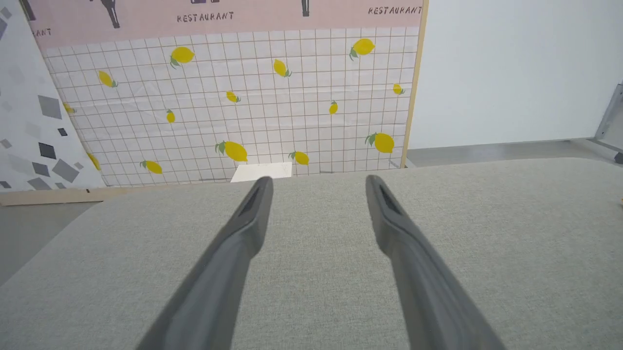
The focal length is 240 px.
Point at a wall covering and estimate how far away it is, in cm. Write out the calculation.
Pixel: (210, 85)
Edges: (59, 93), (410, 93)
Size in the image = 410 - 59 = 351 px
Physical size: about 122.5 cm
Distance = focal length * physical size / size in the image = 240 * 122.5 / 351 = 83.8 cm
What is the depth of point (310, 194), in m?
0.389
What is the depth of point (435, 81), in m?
1.010
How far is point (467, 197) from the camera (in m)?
0.358
